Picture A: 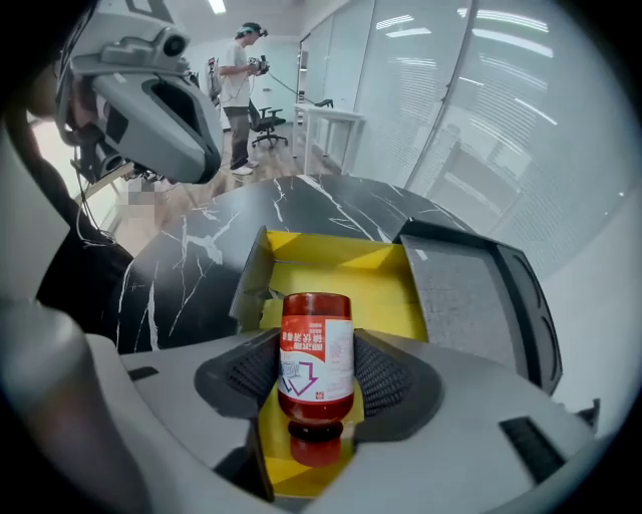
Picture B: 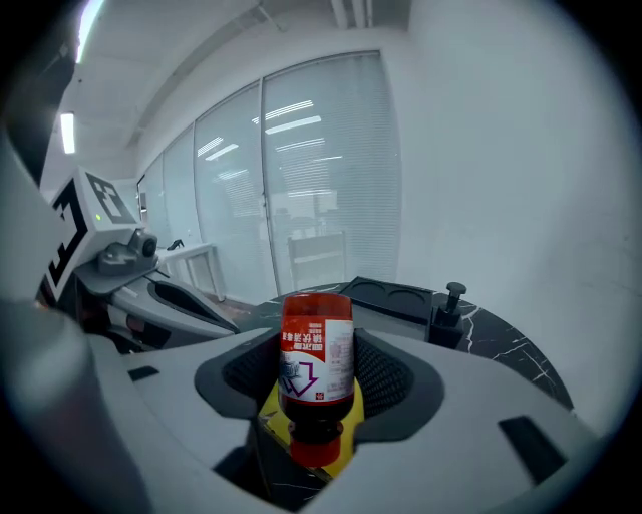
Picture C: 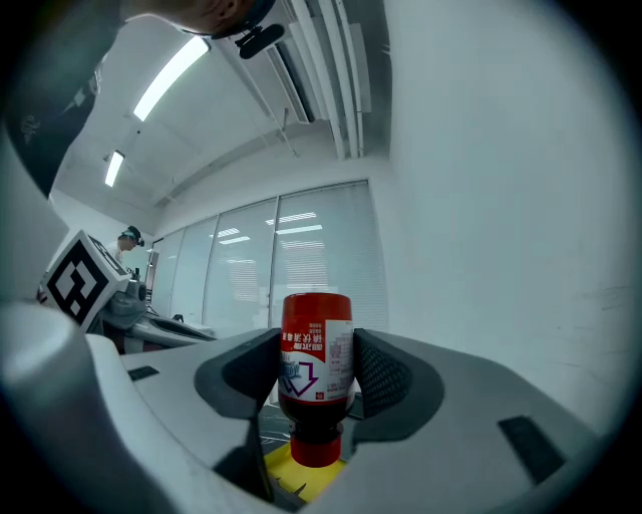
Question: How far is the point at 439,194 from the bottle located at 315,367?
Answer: The distance separating the point at 439,194 and the bottle located at 315,367 is roughly 96.0cm.

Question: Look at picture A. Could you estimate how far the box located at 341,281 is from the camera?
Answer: Relative to the camera, the box located at 341,281 sits at a depth of 15.8cm.

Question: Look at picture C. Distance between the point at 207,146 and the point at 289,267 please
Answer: A straight line from the point at 207,146 to the point at 289,267 would be 257.0cm long.

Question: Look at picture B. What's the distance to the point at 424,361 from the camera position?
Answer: The point at 424,361 has a depth from the camera of 4.4cm.

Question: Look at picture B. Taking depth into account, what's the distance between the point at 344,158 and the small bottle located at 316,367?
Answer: The Euclidean distance from the point at 344,158 to the small bottle located at 316,367 measures 121.0cm.

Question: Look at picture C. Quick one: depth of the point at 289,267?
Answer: The point at 289,267 lies at roughly 148.6cm from the camera.

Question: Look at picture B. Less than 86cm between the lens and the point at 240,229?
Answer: no

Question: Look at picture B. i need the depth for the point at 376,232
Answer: The camera is separated from the point at 376,232 by 108.3cm.

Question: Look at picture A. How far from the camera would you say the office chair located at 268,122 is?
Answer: The camera sees the office chair located at 268,122 at a depth of 187.3cm.

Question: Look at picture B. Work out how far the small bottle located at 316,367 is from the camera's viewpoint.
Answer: The small bottle located at 316,367 is at a depth of 6.9cm.

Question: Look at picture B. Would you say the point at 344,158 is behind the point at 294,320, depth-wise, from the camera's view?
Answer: yes

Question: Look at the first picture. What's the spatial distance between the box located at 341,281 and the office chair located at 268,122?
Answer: Going straight from the box located at 341,281 to the office chair located at 268,122 covers 286.9cm.

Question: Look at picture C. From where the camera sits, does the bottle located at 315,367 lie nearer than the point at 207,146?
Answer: yes

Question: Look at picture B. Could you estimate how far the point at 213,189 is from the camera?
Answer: The z-distance from the camera to the point at 213,189 is 140.8cm.

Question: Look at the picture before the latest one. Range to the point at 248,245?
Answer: Relative to the camera, the point at 248,245 sits at a depth of 148.1cm.

